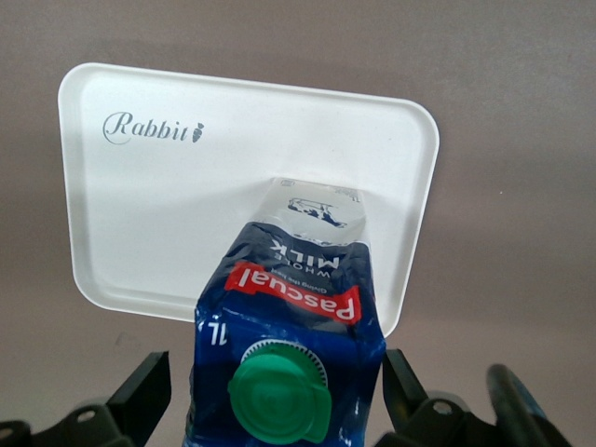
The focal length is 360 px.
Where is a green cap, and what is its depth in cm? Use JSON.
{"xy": [280, 398], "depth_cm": 11.7}
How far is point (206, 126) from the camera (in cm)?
29.4
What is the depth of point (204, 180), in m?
0.308
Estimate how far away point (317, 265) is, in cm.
16.9
